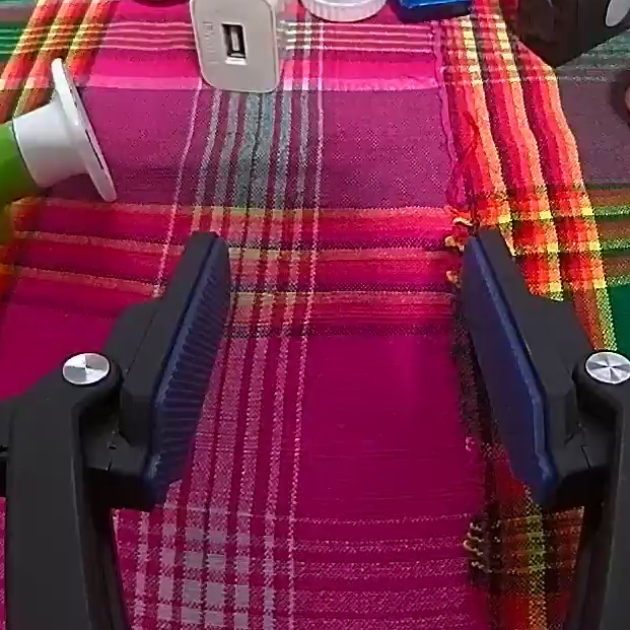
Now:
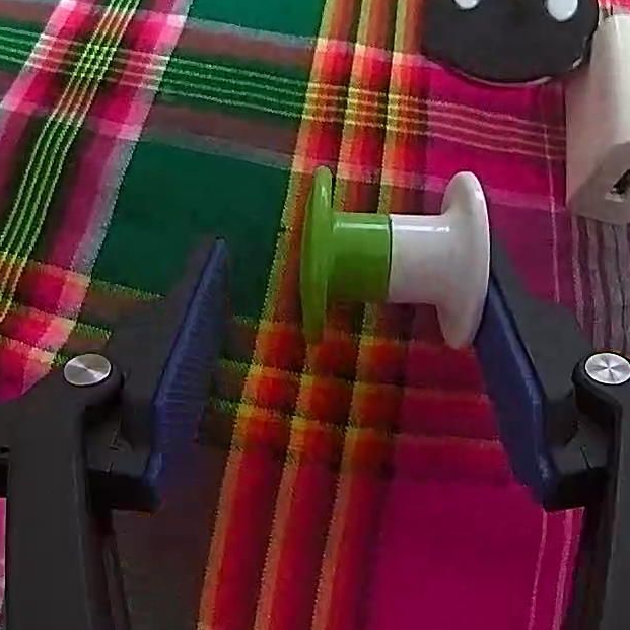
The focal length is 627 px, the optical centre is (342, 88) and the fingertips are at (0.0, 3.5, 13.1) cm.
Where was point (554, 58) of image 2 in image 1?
out of view
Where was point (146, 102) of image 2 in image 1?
out of view
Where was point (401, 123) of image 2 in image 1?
[82, 42]
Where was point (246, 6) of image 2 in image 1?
out of view
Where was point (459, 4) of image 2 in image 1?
out of view
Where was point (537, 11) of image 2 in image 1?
out of view
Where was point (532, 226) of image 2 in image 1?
[171, 103]
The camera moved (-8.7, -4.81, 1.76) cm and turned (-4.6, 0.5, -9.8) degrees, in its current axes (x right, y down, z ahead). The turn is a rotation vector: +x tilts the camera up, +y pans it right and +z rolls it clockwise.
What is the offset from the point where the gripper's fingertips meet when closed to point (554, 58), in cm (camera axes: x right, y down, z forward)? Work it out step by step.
In image 1: out of view, so can't triangulate
Depth by eye ~ 14.9 cm
Right of the camera ~ 5.2 cm
Down from the camera ~ -0.7 cm
Offset = (right, down, depth) - fingertips = (5.2, -0.7, 14.9) - (0.0, 3.5, 13.1) = (5.2, -4.2, 1.8) cm
Between the fingers? no
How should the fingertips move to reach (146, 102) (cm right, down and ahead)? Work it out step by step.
In image 1: out of view, so can't triangulate
Depth by eye ~ 14.7 cm
Right of the camera ~ -4.8 cm
Down from the camera ~ 0.4 cm
Offset = (right, down, depth) - fingertips = (-4.8, 0.4, 14.7) - (0.0, 3.5, 13.1) = (-4.8, -3.1, 1.6) cm
Between the fingers? no
